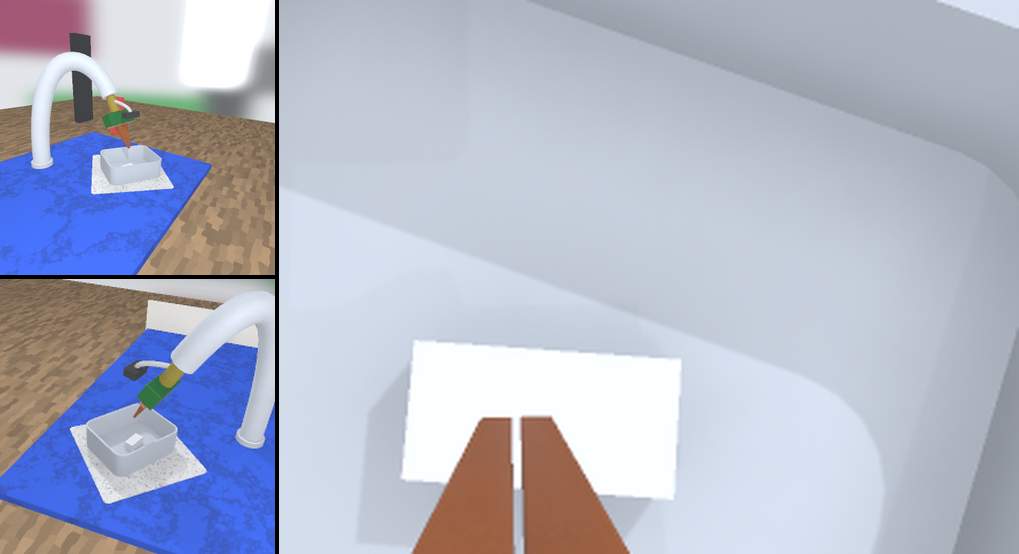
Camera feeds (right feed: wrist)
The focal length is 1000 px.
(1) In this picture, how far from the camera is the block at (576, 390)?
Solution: I'd estimate 0.214 m.
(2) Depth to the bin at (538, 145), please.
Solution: 0.240 m from the camera.
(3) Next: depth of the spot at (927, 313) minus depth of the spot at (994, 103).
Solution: Approximately 0.033 m.
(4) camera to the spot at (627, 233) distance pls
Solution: It's about 0.240 m away.
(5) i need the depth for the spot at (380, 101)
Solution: Roughly 0.237 m from the viewpoint.
